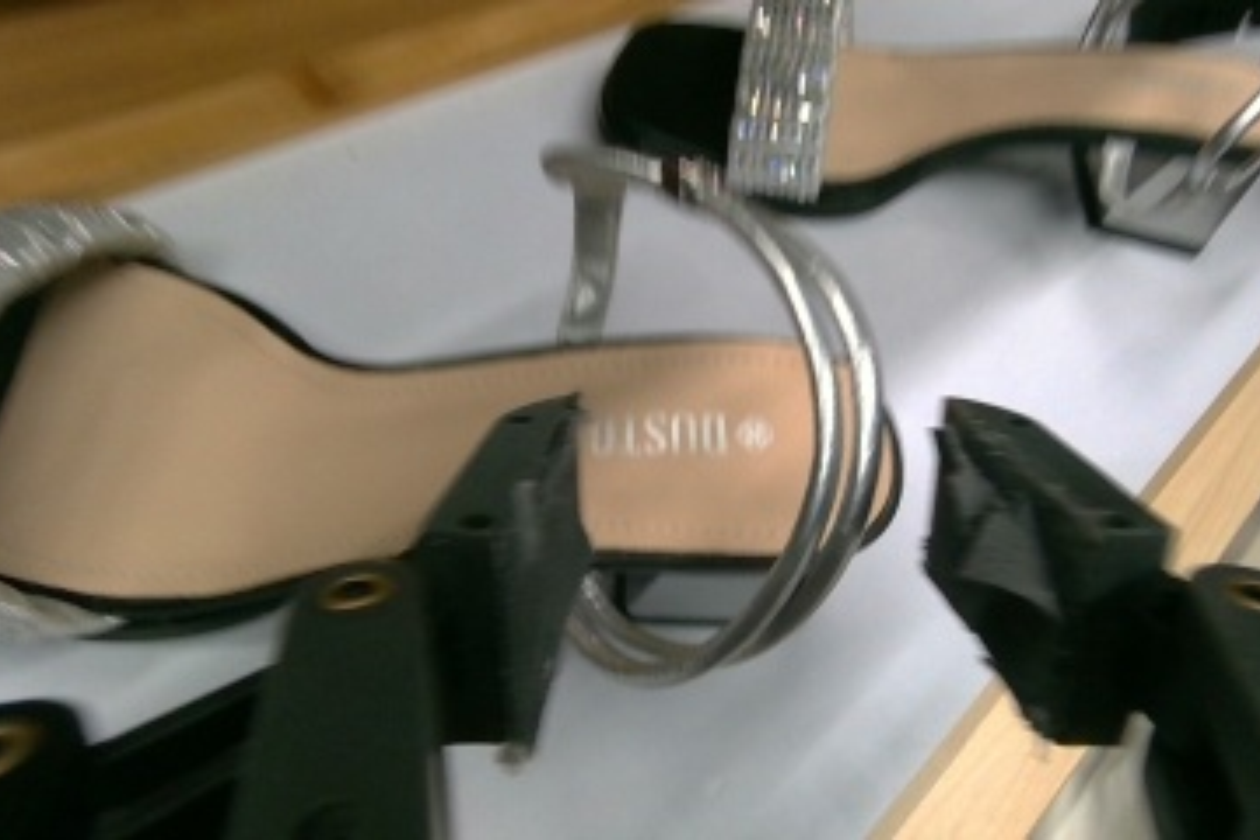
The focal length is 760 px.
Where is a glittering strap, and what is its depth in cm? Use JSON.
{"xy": [785, 78], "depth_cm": 23.5}
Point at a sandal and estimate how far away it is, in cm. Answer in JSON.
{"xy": [827, 138], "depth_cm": 25.8}
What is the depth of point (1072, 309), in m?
0.268
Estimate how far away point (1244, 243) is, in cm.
30.9
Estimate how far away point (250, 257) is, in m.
0.212
